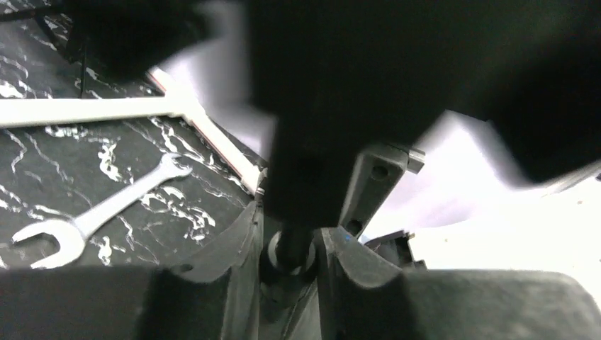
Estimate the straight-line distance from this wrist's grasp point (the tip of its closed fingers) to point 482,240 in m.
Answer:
0.244

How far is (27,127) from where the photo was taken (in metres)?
0.323

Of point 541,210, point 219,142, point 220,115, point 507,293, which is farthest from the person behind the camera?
point 220,115

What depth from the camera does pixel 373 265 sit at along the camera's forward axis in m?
0.076

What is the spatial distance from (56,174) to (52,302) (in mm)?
352

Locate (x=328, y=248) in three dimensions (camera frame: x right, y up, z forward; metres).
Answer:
(0.010, -0.022, 0.090)

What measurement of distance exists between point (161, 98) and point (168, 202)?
196mm

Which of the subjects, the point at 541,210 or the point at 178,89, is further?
the point at 178,89

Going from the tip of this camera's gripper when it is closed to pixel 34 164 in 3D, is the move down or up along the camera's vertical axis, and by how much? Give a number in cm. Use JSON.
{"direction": "up", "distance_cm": 2.6}

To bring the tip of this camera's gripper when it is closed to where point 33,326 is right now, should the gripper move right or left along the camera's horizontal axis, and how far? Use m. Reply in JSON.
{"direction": "left", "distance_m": 0.023}

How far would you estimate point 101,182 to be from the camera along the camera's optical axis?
334 mm

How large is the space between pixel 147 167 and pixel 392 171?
1.117 feet

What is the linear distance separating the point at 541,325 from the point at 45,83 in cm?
50.4

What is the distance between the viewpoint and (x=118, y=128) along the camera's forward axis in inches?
15.94

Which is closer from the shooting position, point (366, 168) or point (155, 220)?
point (366, 168)

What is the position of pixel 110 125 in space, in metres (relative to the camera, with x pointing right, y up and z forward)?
(-0.243, 0.063, 0.402)

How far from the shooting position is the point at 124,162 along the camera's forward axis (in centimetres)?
37.3

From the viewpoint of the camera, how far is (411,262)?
31.3 cm

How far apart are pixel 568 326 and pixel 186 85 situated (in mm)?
623

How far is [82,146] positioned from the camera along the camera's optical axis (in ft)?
1.146

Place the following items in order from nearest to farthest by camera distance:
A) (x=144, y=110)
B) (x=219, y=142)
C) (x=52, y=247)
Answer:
(x=52, y=247), (x=144, y=110), (x=219, y=142)

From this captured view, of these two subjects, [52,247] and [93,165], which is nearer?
[52,247]

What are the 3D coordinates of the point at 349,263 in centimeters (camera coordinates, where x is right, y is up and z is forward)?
(1.4, -2.3, 7.7)

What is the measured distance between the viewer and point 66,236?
266 mm

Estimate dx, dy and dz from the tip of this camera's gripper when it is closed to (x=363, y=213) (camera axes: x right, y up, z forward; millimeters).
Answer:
(37, -3, 5)

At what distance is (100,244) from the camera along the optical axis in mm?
287

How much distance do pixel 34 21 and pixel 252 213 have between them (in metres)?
0.543
